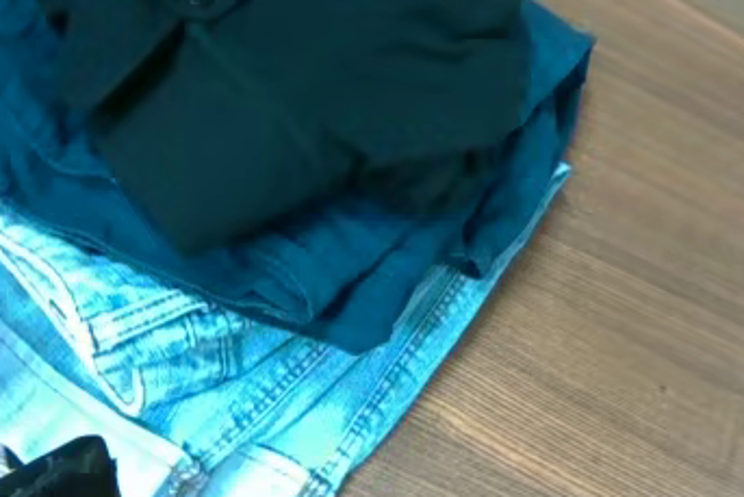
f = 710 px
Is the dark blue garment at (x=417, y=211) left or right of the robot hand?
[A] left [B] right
[A] left
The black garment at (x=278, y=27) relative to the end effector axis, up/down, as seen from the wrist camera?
Up by 1.7 centimeters
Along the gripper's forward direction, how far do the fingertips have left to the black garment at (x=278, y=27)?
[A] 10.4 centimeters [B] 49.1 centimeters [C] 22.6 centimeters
[C] 22.6 centimeters
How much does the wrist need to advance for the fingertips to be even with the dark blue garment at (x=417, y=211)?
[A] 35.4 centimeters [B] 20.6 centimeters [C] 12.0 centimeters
[B] 20.6 centimeters
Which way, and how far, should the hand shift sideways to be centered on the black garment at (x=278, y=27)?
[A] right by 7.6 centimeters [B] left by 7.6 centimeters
[B] left by 7.6 centimeters
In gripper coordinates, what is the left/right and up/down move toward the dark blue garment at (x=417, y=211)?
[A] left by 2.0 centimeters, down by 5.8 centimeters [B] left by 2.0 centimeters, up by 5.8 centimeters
[A] left by 2.0 centimeters, down by 5.8 centimeters
